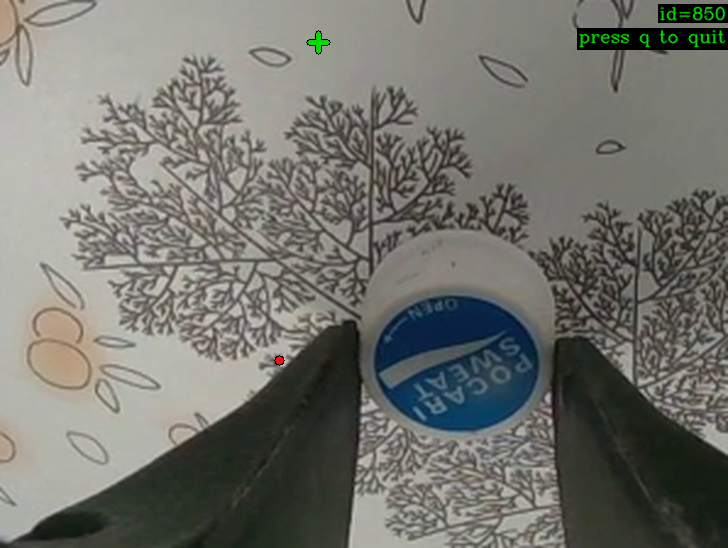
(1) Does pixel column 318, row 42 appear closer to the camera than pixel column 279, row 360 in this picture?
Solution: yes
